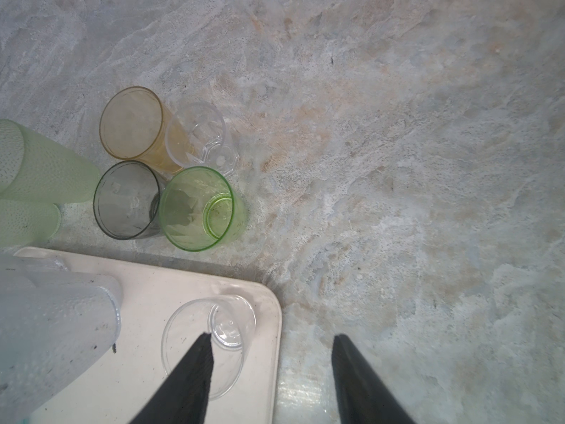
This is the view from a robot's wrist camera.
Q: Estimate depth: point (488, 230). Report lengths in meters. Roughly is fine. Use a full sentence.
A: Point (488, 230) lies at roughly 0.25 m from the camera.
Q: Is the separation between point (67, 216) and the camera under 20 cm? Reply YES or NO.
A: NO
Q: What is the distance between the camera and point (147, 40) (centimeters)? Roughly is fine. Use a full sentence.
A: Looking through the camera, point (147, 40) is about 34 cm away.
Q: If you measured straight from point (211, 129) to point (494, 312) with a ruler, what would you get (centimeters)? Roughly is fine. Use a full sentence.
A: The distance separating point (211, 129) and point (494, 312) is roughly 36 cm.
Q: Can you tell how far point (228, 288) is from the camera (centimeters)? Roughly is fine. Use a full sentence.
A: The distance from the camera to point (228, 288) is 28 cm.
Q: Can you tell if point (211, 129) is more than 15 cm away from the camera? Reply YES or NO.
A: YES
